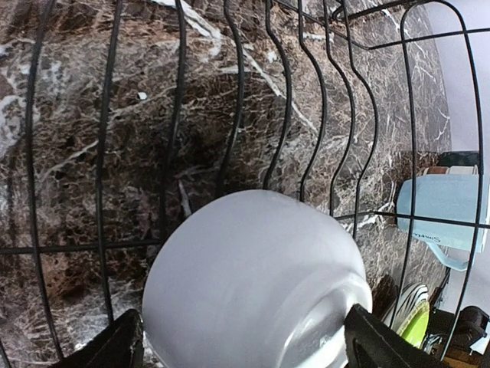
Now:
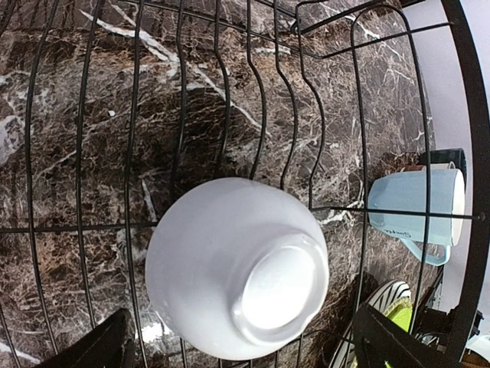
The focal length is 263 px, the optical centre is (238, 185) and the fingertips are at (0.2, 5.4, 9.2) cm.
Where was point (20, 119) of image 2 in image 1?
[22, 101]
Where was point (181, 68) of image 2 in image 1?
[225, 47]
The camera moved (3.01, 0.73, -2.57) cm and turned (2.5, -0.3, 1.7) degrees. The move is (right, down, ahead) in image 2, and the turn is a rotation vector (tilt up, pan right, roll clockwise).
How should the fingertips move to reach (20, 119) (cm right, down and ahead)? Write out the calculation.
Same point in image 1: (22, 101)
Lens distortion: too large to triangulate
Depth ≈ 11.1 cm
Right of the camera ≈ -12.5 cm
Down from the camera ≈ -3.7 cm
Offset = (right, down, depth) - fingertips = (-12.5, -3.7, 11.1) - (0.2, 5.4, 9.2) = (-12.7, -9.1, 1.9) cm
Between the fingers? no
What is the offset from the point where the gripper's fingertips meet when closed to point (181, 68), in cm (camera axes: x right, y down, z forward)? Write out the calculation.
Same point in image 1: (225, 47)
Lens distortion: too large to triangulate
Depth ≈ 16.6 cm
Right of the camera ≈ -3.9 cm
Down from the camera ≈ -8.0 cm
Offset = (right, down, depth) - fingertips = (-3.9, -8.0, 16.6) - (0.2, 5.4, 9.2) = (-4.1, -13.4, 7.4) cm
Between the fingers? no
